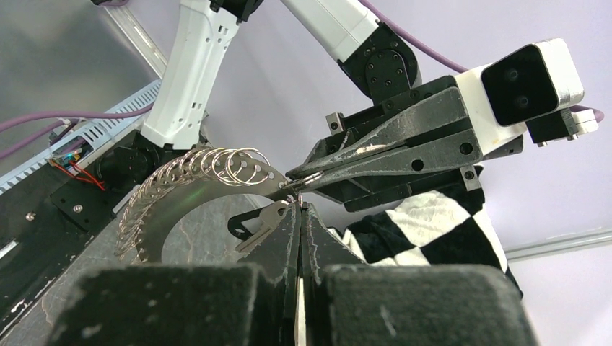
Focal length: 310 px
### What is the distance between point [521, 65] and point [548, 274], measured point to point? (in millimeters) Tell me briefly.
Measured point to point, point [521, 65] and point [548, 274] are 854 mm apart.

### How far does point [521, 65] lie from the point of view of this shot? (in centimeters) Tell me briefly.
The camera is separated from point [521, 65] by 17.8 cm.

